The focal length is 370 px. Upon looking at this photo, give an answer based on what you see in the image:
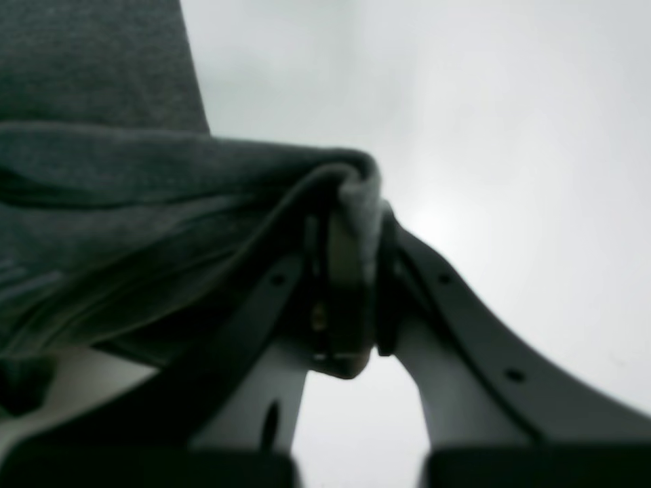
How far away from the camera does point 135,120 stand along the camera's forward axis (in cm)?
13.6

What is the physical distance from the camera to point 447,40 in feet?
0.585

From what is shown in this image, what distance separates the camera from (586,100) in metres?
0.202

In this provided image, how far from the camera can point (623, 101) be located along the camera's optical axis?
8.19 inches

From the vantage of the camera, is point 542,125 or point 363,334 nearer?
point 363,334

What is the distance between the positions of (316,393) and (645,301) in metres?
0.237

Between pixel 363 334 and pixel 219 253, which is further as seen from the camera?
pixel 219 253

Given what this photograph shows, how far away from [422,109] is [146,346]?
158 mm

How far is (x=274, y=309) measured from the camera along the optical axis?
76 millimetres

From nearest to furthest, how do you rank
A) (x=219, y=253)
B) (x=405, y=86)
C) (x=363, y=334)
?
(x=363, y=334)
(x=219, y=253)
(x=405, y=86)

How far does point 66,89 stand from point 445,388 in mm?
146

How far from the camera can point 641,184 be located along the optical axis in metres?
0.221

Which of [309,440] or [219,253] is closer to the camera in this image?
[219,253]

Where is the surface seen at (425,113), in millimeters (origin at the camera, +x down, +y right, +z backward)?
(-66, 51, -183)

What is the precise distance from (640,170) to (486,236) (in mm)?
122

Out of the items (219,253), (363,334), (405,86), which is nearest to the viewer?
(363,334)

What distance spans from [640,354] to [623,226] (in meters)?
0.099

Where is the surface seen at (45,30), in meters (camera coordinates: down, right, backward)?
(-0.068, -0.089, -0.127)

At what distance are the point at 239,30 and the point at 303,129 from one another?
47 mm

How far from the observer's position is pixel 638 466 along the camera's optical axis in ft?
0.112

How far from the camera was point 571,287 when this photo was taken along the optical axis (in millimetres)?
221

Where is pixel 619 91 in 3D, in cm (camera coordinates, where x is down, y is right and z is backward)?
(-9.2, 17.7, -20.6)

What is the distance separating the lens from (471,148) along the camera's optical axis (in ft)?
0.628
